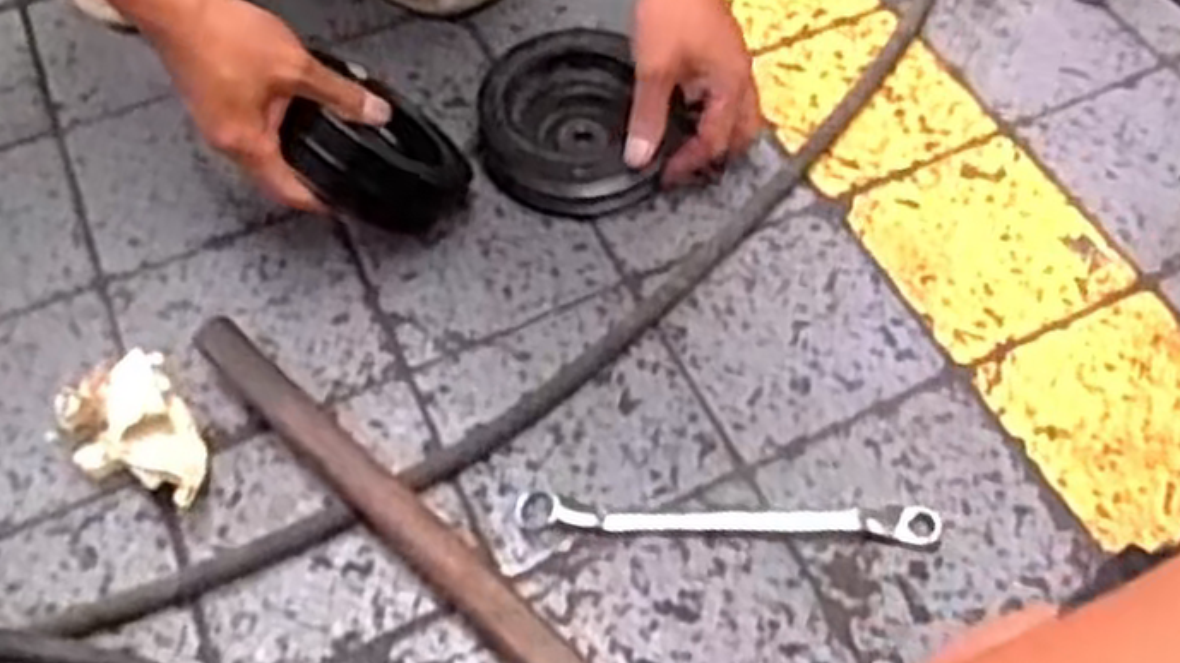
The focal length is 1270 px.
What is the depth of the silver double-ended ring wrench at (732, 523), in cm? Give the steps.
Edge pixels: (517, 514), (941, 531)
True span parallel to the image plane ≈ 24.0 cm
Span in pixels = √((941 − 517)² + (531 − 514)²) = 424 px
Distance = focal length × true span ÷ span in pixels = 1270 × 24.0 ÷ 424 = 71.9 cm
